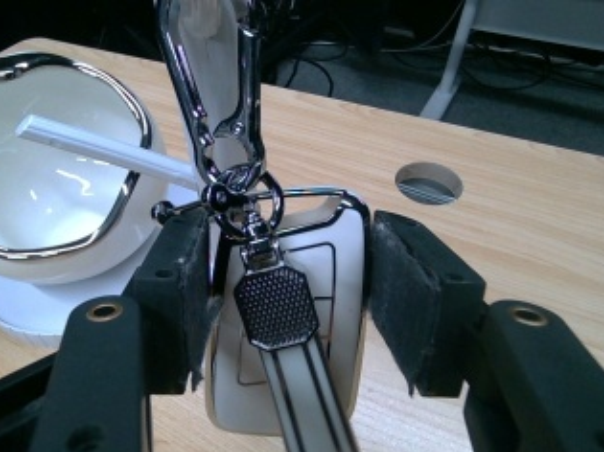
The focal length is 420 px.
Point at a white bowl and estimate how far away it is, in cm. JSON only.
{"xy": [41, 209], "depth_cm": 28.0}
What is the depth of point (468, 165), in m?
0.332
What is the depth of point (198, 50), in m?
0.085
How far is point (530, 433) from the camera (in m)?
0.052
